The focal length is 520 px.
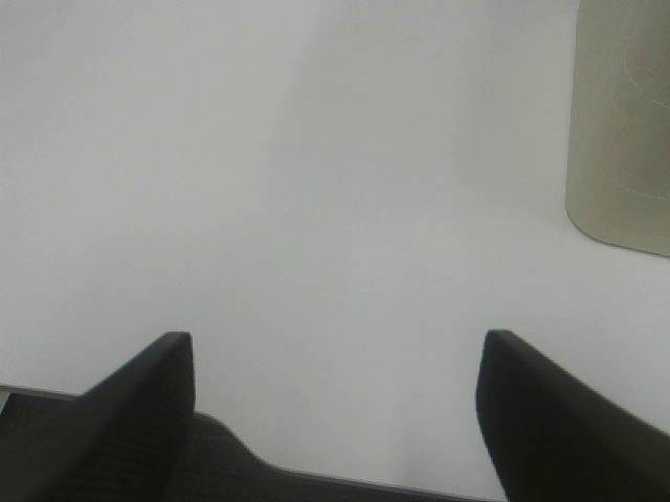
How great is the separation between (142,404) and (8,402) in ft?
1.057

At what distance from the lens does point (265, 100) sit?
1.565 ft

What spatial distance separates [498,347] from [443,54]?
0.460 m

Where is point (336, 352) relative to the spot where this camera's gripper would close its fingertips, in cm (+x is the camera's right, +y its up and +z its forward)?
(0.1, -5.0, 23.2)

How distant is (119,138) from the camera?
1.464ft

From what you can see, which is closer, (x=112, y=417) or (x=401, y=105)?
(x=112, y=417)

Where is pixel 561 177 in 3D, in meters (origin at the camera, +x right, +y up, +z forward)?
(0.188, 0.046, 0.438)

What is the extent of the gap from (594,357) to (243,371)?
0.771 ft

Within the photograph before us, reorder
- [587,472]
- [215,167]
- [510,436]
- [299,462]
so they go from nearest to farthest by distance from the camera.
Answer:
[587,472], [510,436], [299,462], [215,167]

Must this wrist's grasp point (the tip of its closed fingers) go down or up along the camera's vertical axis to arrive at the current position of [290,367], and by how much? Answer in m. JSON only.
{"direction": "down", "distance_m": 0.058}

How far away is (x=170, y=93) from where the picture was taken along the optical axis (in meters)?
0.478

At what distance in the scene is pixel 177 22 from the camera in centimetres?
53.6

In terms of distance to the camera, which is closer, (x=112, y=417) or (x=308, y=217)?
(x=112, y=417)

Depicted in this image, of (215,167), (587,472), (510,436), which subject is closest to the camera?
(587,472)

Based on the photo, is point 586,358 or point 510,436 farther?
point 586,358

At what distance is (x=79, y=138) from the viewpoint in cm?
44.5

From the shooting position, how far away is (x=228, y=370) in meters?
0.344

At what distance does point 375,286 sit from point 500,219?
118mm

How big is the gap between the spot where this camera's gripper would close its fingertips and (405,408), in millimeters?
233

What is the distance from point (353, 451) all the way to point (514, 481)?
0.234m

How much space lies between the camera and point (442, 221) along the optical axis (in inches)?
16.23

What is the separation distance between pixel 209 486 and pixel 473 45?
0.452 metres

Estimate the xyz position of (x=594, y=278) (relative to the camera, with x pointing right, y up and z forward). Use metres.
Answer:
(0.191, -0.034, 0.389)

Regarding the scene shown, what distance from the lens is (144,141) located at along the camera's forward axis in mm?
445

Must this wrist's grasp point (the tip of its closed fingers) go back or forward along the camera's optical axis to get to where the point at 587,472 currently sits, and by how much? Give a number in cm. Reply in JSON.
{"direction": "back", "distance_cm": 4.6}

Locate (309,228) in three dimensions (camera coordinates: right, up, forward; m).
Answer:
(-0.020, 0.003, 0.404)

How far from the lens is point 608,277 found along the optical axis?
39.0 cm
